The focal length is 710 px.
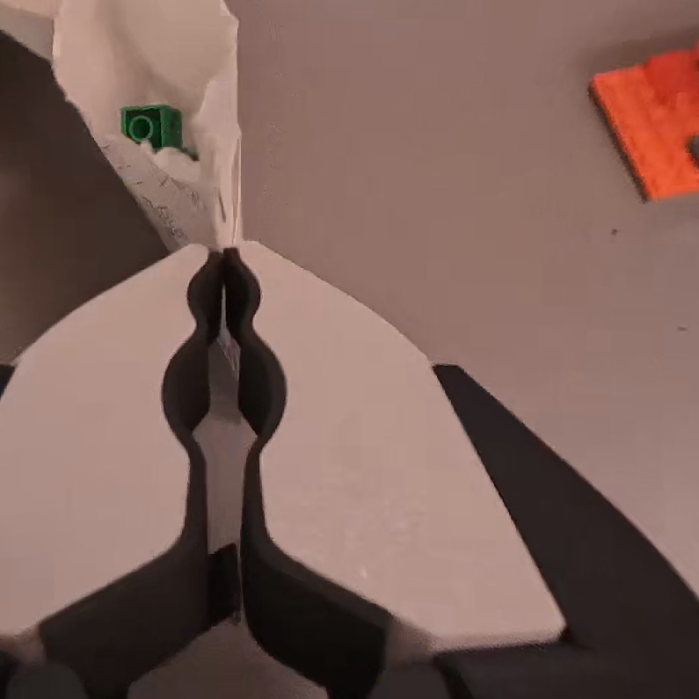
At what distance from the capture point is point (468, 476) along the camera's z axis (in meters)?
0.084

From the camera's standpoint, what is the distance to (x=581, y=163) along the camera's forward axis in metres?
0.237

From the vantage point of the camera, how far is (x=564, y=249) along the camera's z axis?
0.742 ft

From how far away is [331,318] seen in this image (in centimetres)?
10.6

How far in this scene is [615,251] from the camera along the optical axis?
0.742 feet

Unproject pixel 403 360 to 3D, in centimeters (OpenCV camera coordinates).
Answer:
(0.6, 0.1, 10.0)

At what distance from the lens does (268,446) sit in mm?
83

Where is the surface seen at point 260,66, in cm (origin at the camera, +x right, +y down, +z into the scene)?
(-3.4, -10.4, 24.7)

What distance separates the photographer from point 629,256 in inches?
8.89

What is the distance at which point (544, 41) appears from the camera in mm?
255

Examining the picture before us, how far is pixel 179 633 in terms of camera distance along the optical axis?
76 mm
